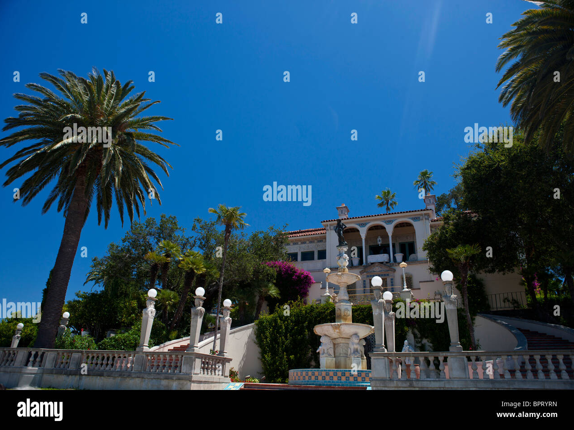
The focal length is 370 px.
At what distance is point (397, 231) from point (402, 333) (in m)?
17.5

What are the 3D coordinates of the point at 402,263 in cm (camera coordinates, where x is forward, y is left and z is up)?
(2459, -757, -318)

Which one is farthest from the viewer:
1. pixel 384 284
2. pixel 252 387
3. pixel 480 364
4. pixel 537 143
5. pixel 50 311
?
pixel 384 284

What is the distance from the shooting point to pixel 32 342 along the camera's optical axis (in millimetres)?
22460

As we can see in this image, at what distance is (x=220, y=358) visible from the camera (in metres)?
14.6

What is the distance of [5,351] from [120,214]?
8410 mm

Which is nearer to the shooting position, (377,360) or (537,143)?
(377,360)

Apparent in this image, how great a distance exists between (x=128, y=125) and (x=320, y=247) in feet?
79.5

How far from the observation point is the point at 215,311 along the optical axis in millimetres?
28986

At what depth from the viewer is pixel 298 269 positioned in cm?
3312

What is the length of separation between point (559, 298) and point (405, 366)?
20060 millimetres

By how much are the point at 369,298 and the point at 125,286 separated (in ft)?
55.0

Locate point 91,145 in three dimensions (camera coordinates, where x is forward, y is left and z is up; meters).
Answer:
(17.79, 9.28, 3.28)

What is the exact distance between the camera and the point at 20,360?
49.3ft

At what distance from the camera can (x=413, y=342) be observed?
2174 cm

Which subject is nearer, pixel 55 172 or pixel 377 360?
pixel 377 360

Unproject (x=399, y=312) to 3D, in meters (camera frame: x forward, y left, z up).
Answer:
(22.17, -6.69, -5.77)

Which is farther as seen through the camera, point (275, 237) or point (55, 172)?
point (275, 237)

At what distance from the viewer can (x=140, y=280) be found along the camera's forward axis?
2738 cm

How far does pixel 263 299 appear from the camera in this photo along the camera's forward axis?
31.1m

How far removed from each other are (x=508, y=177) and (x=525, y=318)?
9074 millimetres

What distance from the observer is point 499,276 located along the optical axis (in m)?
27.8

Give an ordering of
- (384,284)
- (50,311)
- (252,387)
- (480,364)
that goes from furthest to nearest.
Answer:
(384,284) → (50,311) → (252,387) → (480,364)
